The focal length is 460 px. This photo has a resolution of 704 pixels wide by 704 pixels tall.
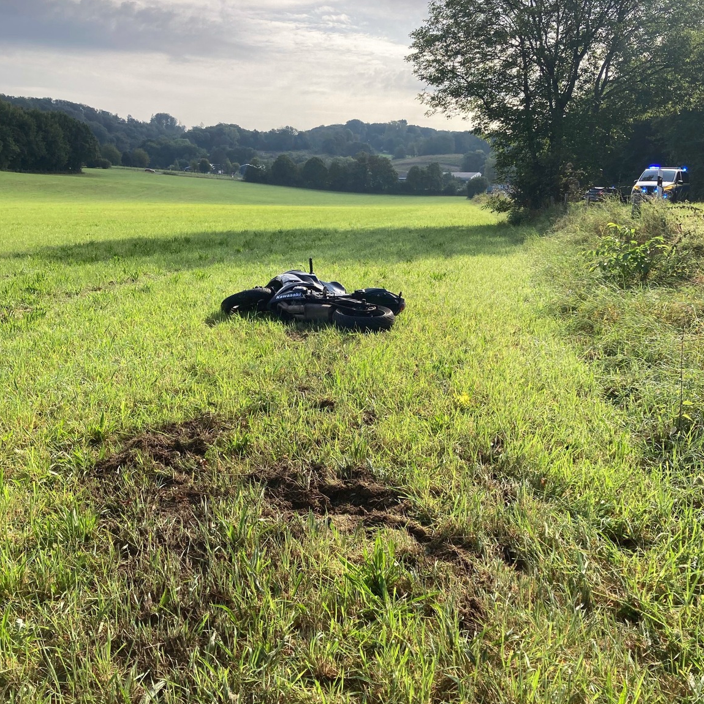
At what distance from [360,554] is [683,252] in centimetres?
630

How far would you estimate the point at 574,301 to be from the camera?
5.57 m

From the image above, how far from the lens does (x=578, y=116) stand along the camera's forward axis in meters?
18.5

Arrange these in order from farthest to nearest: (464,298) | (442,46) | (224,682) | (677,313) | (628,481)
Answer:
(442,46)
(464,298)
(677,313)
(628,481)
(224,682)

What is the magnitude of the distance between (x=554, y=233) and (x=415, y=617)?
43.0ft

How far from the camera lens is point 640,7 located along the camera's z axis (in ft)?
60.8

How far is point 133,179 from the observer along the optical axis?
73.6 m

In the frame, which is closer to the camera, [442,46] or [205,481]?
[205,481]

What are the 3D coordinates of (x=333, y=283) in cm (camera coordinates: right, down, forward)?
(-24, -88, 591)

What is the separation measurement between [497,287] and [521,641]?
6215mm

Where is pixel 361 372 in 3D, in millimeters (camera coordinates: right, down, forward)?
(83, 174, 3805)

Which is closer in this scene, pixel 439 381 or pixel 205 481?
pixel 205 481

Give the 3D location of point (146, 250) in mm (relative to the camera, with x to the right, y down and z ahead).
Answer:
(-5255, -2588, 11803)

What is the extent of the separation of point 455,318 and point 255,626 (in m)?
4.29

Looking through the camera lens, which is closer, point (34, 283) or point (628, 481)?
point (628, 481)

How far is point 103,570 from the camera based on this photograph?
6.14ft

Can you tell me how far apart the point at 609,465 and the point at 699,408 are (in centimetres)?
97

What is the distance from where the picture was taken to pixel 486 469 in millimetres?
2537

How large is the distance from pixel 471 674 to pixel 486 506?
2.88 ft

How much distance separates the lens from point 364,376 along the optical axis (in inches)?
147

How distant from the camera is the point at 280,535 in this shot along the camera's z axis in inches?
82.4

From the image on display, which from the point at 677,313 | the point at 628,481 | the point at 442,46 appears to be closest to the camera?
the point at 628,481

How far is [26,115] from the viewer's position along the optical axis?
72707 mm
